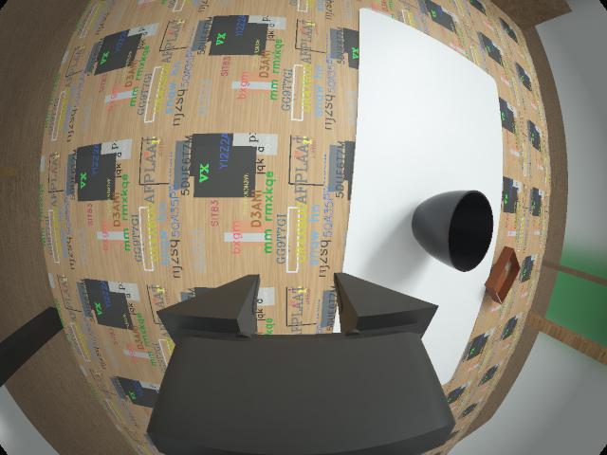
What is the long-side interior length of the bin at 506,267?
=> roughly 89 millimetres
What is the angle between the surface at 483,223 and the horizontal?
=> roughly 88 degrees
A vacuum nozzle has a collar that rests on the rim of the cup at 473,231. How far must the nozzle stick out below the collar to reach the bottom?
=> roughly 78 millimetres
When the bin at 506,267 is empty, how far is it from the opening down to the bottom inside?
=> roughly 23 millimetres
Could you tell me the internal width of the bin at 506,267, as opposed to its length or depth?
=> roughly 72 millimetres
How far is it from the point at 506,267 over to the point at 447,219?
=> roughly 335 millimetres
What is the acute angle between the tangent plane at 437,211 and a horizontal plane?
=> roughly 86 degrees
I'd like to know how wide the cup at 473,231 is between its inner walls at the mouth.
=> roughly 88 millimetres
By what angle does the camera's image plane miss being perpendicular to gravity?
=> roughly 14 degrees
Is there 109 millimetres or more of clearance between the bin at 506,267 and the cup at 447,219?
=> yep
